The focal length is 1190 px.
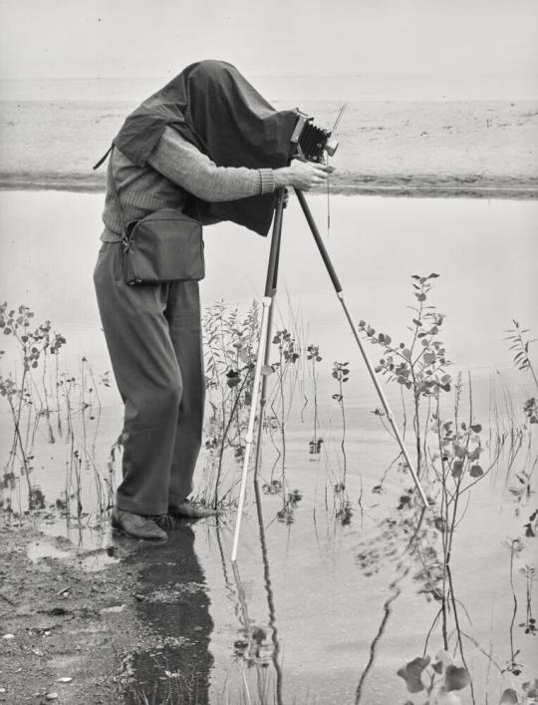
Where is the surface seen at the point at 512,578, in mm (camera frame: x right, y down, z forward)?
(879, 816, 4277)

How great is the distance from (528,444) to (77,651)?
287 cm

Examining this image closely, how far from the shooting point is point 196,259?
4621mm

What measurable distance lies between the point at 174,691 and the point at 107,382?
3406 mm

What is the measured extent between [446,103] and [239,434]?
413 inches

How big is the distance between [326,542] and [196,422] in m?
0.74

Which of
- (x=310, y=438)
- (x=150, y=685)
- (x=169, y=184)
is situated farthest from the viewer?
(x=310, y=438)

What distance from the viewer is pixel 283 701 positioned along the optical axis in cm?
341

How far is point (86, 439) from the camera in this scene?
19.8 feet

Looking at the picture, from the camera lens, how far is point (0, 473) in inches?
219

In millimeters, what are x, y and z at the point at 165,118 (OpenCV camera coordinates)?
(-383, -870, 4402)

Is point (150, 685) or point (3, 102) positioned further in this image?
point (3, 102)

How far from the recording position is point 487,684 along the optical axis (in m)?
3.54

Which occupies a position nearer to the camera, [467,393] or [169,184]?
[169,184]

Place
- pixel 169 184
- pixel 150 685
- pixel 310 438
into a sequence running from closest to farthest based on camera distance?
pixel 150 685, pixel 169 184, pixel 310 438

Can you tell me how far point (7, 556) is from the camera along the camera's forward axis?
4.54m

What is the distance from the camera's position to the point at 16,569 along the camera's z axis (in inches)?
174

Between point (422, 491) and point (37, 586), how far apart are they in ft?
5.46

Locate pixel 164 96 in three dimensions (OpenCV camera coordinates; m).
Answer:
(-0.40, -0.98, 4.54)

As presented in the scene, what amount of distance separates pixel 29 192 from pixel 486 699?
442 inches

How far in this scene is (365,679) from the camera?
3.54 m

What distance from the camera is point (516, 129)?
14484 mm

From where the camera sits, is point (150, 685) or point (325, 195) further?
point (325, 195)
